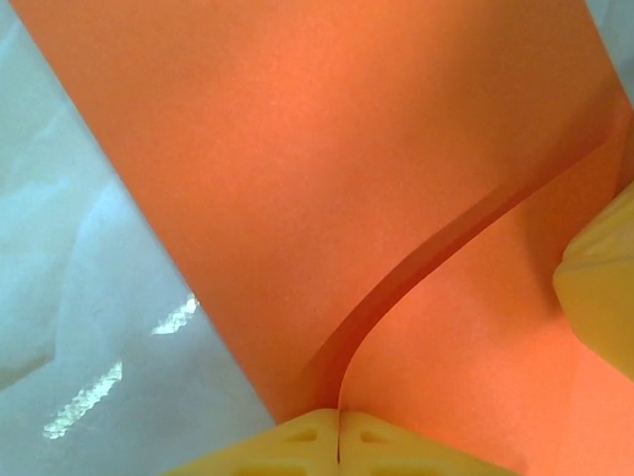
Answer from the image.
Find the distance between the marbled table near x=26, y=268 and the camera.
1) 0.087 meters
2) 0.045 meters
1
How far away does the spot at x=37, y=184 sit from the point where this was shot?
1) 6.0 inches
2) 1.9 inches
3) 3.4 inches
3
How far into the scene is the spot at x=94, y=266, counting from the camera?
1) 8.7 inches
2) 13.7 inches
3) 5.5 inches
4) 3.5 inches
4
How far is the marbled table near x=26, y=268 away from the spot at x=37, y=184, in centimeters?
1.5 centimeters.
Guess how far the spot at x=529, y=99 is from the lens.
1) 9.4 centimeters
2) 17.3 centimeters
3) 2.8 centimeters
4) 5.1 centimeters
1
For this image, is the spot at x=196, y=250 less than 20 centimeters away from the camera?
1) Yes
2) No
1
